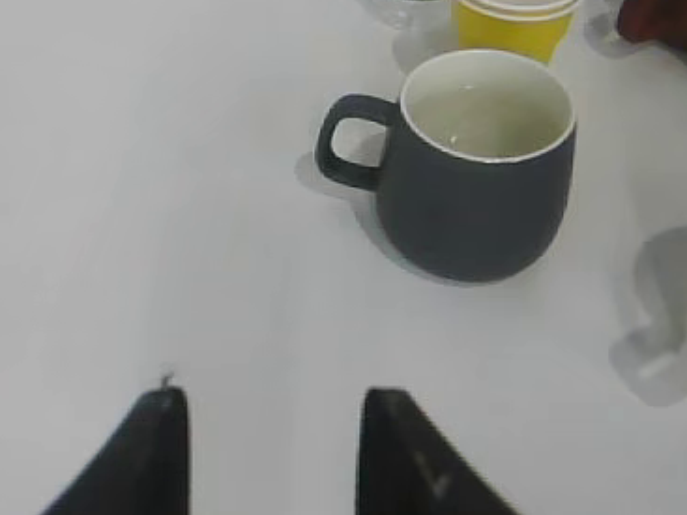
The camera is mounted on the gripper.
Question: How far is the gray cup at x=474, y=167 from me, looking through this camera? Use inches. Round it.
Answer: 15 inches

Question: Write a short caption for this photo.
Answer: Dark mug on a white table

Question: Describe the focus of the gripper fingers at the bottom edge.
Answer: Blurry and out of focus

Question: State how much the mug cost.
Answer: Can't tell from the photo

Question: Estimate the real-world distance between the spot at pixel x=474, y=366 and the gray cup at x=474, y=167. Use inches. Round it.
Answer: 4 inches

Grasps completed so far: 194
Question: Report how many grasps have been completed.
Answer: 194 grasps

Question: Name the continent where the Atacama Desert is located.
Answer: The Atacama Desert is in South America.

